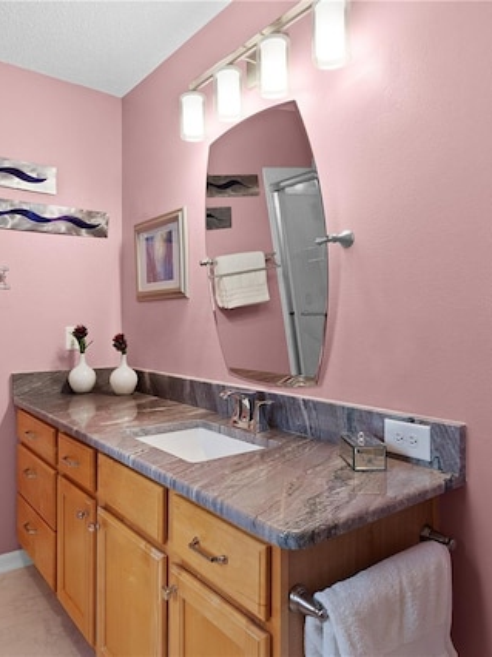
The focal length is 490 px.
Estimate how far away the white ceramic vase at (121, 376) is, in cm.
241.2
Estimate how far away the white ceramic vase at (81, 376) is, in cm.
242.6
